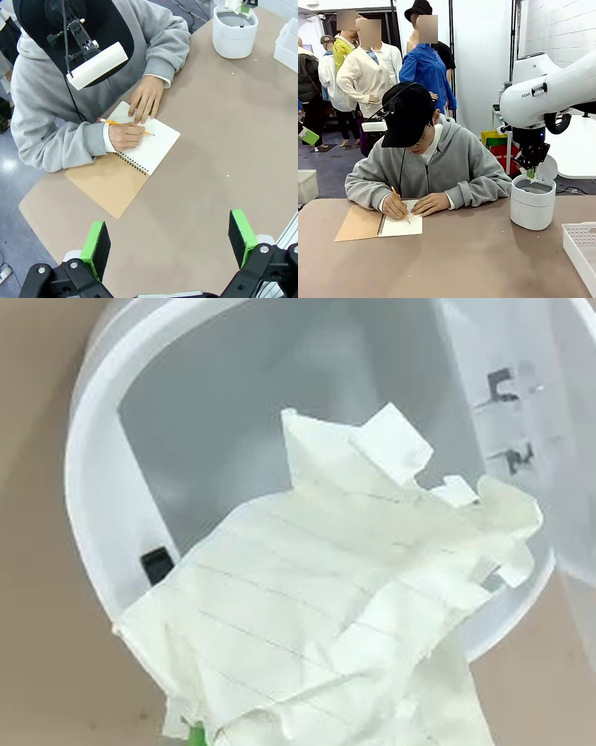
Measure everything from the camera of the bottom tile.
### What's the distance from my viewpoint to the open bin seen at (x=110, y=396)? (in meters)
0.176 meters

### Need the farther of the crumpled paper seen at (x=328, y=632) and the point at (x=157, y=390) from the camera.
the point at (x=157, y=390)

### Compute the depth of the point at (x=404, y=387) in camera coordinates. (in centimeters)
28.6 centimeters

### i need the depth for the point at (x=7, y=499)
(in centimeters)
31.1 centimeters

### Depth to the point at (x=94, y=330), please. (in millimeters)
290 millimeters

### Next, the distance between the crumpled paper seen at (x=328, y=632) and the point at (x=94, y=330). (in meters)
0.213 meters

